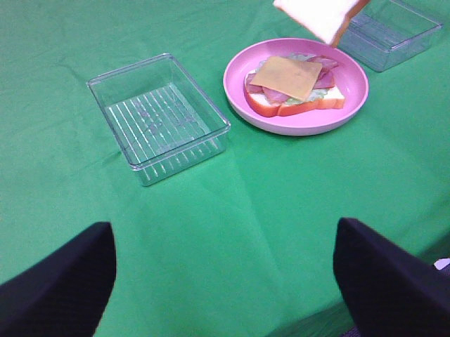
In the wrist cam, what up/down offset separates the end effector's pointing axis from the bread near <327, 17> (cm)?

Up: 7.5 centimeters.

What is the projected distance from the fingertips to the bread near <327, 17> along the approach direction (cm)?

~34.4 centimeters.

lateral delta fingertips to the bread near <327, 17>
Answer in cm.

Right: 12.9 centimeters.

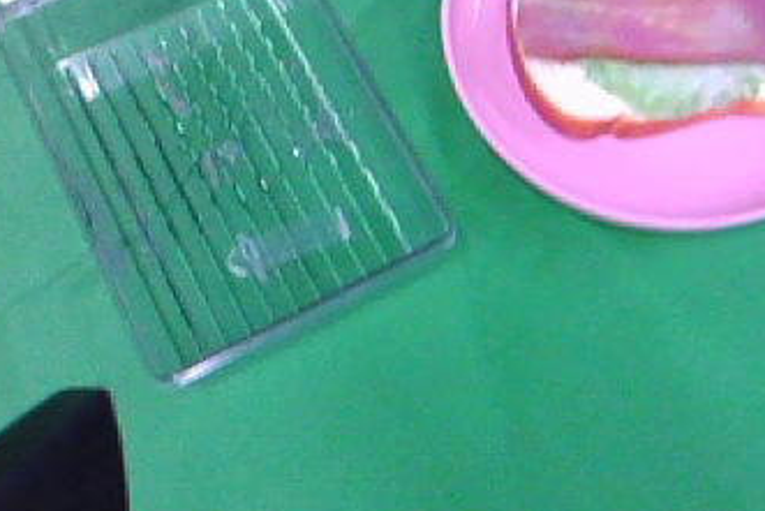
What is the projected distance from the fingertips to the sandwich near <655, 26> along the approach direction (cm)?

~40.3 centimeters.

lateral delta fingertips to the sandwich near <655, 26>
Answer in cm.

Right: 8.4 centimeters.

